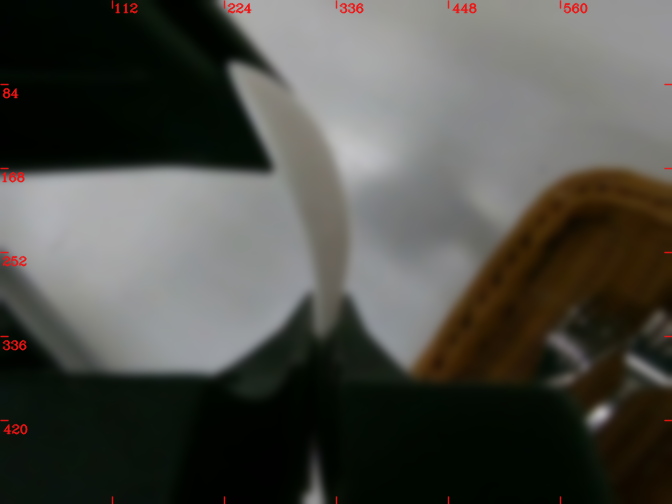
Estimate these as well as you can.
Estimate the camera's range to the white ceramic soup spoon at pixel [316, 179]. 10.9 cm
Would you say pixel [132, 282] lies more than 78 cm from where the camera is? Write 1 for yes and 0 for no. 0
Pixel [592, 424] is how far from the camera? 24.0 cm
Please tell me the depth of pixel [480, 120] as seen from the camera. 27.9 cm
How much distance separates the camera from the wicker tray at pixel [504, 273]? 21.7 cm
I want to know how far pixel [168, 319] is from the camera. 39.5 cm
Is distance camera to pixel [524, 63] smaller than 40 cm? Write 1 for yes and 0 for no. 1
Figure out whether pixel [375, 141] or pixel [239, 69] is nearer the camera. Pixel [239, 69]
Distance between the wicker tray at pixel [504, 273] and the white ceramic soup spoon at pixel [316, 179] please 14.5 cm
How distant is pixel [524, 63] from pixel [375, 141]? 11.2 cm
